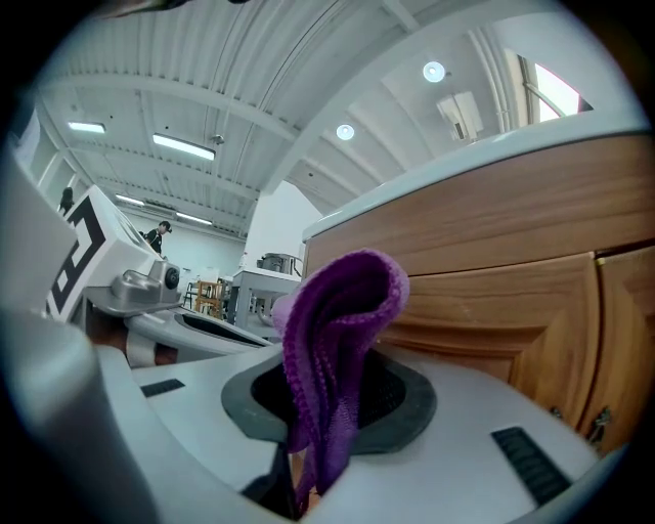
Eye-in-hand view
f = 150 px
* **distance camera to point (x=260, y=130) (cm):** 172.4
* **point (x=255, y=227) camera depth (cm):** 293.3
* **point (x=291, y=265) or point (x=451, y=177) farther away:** point (x=291, y=265)
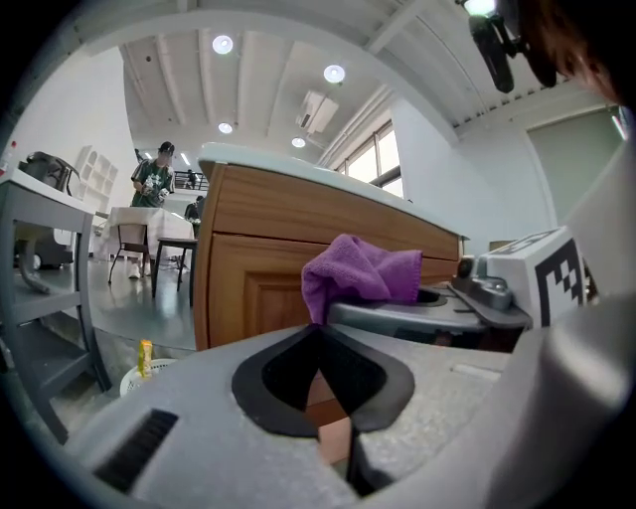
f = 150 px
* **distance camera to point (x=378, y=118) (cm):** 333.0
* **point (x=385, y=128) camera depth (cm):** 348.6
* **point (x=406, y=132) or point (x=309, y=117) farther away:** point (x=309, y=117)
